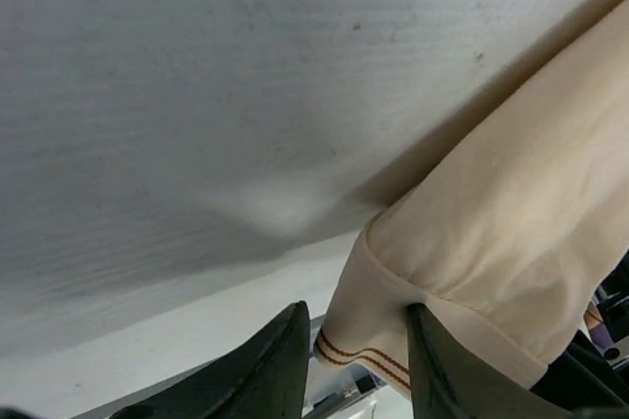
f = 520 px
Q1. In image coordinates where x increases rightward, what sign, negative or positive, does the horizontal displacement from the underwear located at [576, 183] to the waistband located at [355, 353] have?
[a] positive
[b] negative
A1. b

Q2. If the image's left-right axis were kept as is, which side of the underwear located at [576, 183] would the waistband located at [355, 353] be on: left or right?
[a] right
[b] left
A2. b

